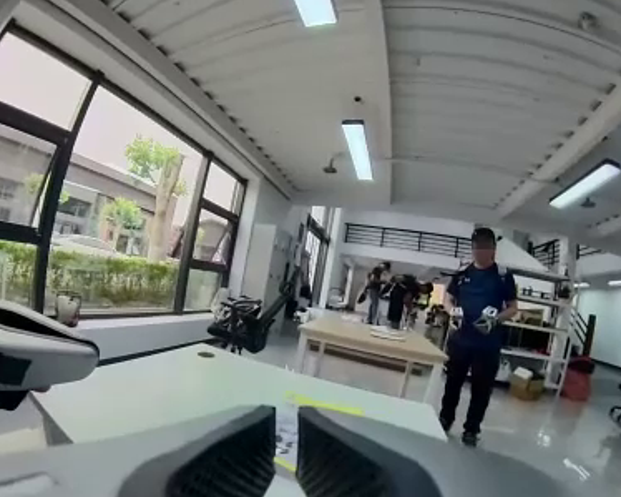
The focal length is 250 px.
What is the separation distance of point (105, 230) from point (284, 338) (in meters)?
3.19

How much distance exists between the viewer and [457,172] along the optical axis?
3092 mm

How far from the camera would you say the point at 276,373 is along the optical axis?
2.286 ft

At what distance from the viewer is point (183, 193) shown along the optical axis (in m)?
2.83

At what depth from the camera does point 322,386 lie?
2.135 feet

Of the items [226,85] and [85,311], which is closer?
[85,311]

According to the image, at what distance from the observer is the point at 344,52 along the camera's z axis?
5.677 ft

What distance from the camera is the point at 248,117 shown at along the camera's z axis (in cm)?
275.3

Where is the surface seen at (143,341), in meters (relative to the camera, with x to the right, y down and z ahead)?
(-1.711, 0.924, 2.120)

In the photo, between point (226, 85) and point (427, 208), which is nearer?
point (226, 85)

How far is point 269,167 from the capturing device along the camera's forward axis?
12.664 feet

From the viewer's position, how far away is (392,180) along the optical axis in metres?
3.78

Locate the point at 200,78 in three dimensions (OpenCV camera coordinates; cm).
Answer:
(-103.7, -170.2, 212.4)

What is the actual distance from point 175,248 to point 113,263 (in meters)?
0.83

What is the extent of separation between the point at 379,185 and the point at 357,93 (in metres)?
2.08

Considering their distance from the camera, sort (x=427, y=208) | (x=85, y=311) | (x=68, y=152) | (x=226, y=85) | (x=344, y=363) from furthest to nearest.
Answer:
(x=427, y=208) → (x=344, y=363) → (x=226, y=85) → (x=85, y=311) → (x=68, y=152)

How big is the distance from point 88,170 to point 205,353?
2.15 meters

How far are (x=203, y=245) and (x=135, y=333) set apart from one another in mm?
1524

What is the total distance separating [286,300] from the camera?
7.872 feet

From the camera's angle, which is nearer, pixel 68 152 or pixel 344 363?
pixel 68 152

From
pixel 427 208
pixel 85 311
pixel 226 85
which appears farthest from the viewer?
pixel 427 208

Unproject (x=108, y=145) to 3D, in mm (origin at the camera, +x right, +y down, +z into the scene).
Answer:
(-1828, -1020, 1851)

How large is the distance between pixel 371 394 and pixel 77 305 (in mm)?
2219
